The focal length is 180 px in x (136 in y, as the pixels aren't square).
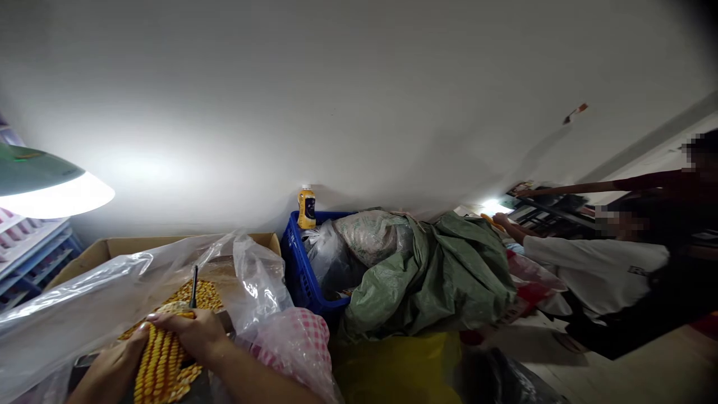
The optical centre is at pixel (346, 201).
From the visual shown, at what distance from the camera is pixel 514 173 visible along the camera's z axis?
57.76 inches

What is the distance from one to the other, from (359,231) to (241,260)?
365 mm

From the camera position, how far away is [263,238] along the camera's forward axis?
2.311 ft

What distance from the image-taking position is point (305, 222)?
0.647 metres

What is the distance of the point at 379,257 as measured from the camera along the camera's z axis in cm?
57.9

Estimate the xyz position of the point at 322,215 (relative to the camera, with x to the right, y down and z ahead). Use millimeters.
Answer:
(-114, 86, 822)

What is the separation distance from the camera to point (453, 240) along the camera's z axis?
0.508m

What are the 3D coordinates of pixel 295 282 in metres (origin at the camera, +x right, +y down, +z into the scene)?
(-0.169, 0.353, 0.579)

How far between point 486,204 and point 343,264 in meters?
1.506

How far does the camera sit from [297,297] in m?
0.561

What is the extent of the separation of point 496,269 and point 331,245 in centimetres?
47.6

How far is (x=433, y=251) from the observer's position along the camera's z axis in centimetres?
53.5

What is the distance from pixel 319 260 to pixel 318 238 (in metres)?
0.098

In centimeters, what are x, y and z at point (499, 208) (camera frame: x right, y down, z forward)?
(134.2, 8.4, 154.7)

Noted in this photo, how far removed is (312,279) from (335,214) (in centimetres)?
42.6

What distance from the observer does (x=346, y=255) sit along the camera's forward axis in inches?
25.85

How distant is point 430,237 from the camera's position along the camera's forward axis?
0.594 m

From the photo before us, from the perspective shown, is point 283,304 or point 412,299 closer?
point 283,304

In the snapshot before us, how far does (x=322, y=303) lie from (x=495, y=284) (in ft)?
1.337
